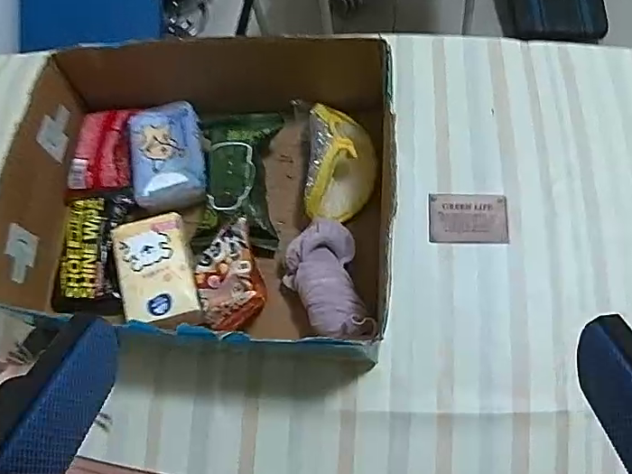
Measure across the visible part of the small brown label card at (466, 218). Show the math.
Physical size ≈ 7.4 cm
Endpoints: (428, 218), (507, 218)
Size in the image = 507 - 428 = 79 px
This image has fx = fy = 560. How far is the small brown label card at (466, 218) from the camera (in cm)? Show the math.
Distance = focal length · physical size / size in the image = 560 · 7.4 / 79 = 52.5 cm
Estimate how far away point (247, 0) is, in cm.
108.7
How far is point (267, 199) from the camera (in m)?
0.508
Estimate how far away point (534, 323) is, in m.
0.446
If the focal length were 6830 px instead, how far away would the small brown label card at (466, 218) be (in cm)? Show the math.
Distance = focal length · physical size / size in the image = 6830 · 7.4 / 79 = 639.8 cm
